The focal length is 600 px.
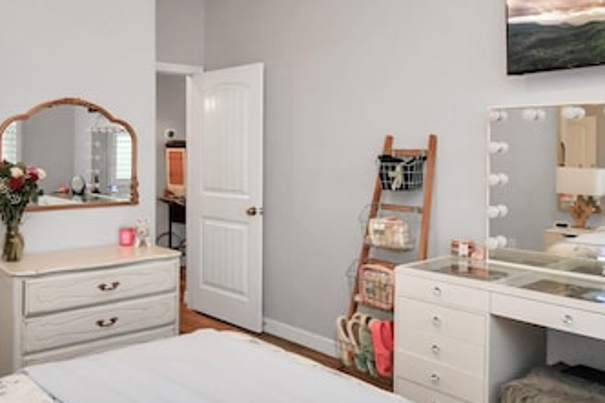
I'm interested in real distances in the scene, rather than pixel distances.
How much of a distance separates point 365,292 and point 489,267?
28.5 inches

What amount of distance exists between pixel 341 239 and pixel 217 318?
4.54ft

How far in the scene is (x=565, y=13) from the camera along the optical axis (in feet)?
9.55

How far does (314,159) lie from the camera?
4.08 m

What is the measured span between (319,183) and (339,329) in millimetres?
944

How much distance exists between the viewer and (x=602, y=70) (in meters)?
2.93

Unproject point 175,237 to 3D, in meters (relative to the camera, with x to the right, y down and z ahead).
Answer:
(-1.53, 0.44, 7.20)

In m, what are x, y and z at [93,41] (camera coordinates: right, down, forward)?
(-1.19, -0.91, 3.25)

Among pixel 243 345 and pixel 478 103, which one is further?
pixel 478 103

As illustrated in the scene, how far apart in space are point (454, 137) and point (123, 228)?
1926 mm

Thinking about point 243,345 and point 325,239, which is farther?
point 325,239

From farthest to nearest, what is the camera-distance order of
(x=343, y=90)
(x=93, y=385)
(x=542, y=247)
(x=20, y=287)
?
1. (x=343, y=90)
2. (x=542, y=247)
3. (x=20, y=287)
4. (x=93, y=385)

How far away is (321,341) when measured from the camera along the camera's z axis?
4.13 m

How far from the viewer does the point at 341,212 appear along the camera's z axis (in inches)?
156

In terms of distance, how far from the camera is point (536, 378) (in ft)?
9.48

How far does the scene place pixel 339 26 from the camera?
12.7 ft

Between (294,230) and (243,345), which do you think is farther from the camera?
(294,230)

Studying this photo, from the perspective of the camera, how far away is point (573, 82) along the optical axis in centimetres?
301

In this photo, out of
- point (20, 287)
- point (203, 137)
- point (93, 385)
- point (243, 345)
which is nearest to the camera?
point (93, 385)

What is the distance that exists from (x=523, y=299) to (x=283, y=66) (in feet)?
7.43

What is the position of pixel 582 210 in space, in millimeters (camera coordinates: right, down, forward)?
(1253, 27, 3015)

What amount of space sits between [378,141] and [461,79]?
0.62m

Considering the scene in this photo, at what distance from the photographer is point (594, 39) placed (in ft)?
9.35
